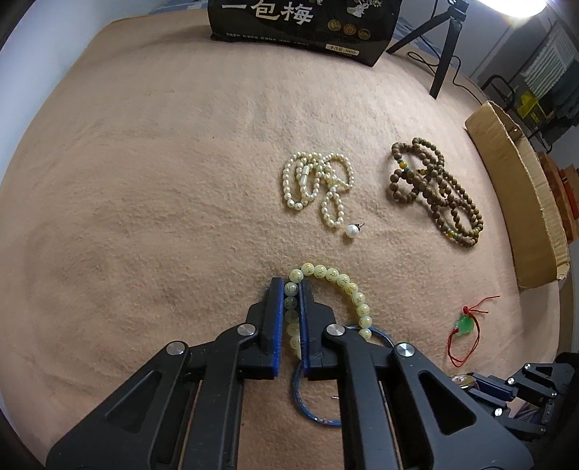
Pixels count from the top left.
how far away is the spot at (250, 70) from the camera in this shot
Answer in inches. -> 7.2 in
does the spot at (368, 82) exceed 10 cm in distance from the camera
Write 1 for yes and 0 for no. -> 1
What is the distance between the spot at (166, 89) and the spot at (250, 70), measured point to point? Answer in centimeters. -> 8.6 cm
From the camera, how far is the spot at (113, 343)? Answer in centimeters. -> 9.2 cm
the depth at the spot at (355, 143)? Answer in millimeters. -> 170 mm
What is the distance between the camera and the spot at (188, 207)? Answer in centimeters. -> 12.7 cm
